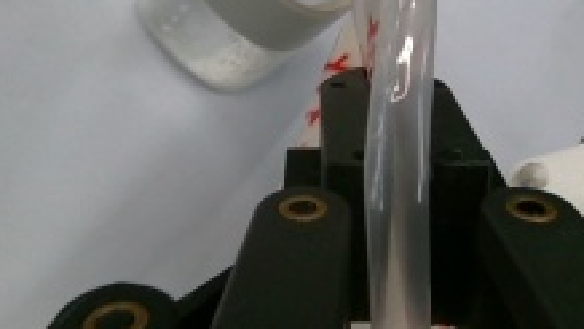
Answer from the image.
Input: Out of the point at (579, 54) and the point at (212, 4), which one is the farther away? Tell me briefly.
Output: That's the point at (579, 54).
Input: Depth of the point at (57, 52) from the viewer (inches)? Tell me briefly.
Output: I'd say 10.2 inches.
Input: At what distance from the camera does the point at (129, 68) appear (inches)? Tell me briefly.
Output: Around 10.6 inches.
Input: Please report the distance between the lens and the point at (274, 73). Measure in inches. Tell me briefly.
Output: The point at (274, 73) sits about 11.8 inches away.
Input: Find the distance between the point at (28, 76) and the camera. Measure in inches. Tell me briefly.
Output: 9.9 inches or so.
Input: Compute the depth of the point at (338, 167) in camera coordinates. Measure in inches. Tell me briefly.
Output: Depth: 3.4 inches.
